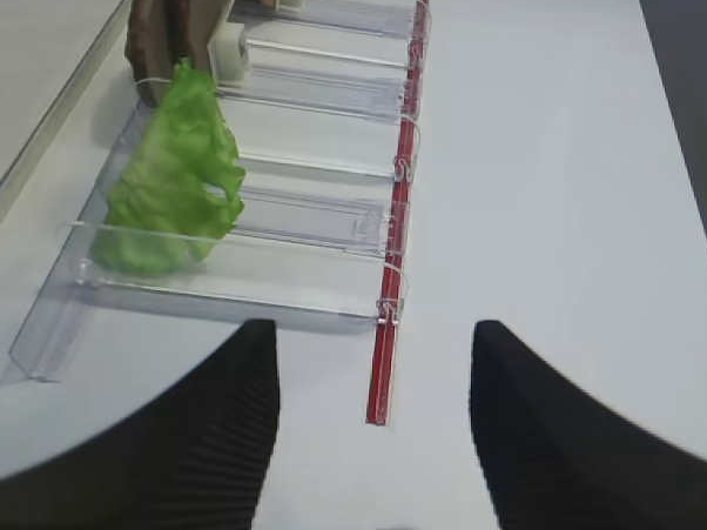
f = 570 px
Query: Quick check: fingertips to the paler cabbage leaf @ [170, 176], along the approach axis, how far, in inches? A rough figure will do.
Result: 7 in
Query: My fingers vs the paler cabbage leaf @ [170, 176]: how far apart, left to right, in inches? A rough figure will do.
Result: Left by 4 in
